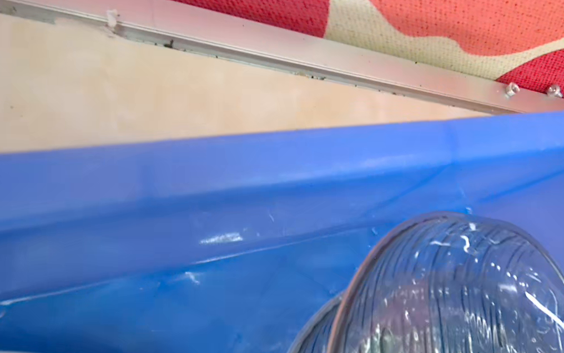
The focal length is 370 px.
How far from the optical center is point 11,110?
16.3 centimetres

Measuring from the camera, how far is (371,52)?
9.66 inches

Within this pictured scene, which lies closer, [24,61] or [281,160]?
[281,160]

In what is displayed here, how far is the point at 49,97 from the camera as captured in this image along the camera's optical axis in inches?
6.63

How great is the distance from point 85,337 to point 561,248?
199 millimetres

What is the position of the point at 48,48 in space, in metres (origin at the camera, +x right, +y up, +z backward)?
(-0.100, 0.052, -0.174)

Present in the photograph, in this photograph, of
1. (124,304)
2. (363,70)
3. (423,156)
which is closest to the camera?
(423,156)

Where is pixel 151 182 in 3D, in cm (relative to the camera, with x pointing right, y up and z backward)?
(-2.4, -0.1, -7.3)

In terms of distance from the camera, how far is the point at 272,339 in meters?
0.158

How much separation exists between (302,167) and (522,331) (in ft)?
0.380

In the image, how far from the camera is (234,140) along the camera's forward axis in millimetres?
78

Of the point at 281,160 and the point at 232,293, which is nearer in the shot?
the point at 281,160

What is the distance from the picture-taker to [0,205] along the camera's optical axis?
0.067 meters

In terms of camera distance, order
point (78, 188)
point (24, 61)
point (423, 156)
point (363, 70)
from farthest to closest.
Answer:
point (363, 70) → point (24, 61) → point (423, 156) → point (78, 188)

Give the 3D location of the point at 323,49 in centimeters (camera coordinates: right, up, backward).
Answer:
(2.8, 7.5, -23.5)

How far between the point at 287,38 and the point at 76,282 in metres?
0.163

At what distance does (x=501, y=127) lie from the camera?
0.102 meters

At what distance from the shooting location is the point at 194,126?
7.16 inches

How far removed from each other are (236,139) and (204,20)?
161 mm

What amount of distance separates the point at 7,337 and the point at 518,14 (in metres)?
0.295

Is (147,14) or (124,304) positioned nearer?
(124,304)

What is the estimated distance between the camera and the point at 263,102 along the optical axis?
19.6cm
